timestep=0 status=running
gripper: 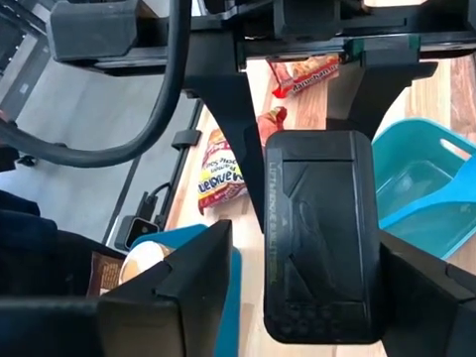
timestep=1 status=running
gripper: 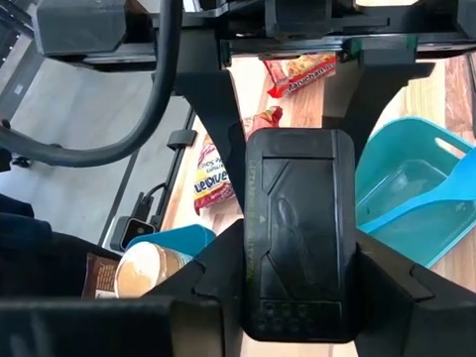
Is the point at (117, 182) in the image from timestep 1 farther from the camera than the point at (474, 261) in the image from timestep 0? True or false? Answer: True
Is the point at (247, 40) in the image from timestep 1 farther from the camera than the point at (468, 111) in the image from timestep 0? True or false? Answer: False
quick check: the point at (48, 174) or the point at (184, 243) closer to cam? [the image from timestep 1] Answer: The point at (184, 243)
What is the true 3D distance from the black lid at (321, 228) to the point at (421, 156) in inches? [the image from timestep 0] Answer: About 9.9 inches
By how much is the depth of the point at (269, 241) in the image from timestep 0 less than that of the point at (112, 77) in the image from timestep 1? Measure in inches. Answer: 109.2 inches
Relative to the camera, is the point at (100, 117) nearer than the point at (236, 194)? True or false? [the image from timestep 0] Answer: False
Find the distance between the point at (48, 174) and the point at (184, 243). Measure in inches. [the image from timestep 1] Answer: About 113.3 inches
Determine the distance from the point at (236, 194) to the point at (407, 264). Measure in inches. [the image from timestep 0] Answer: About 12.7 inches
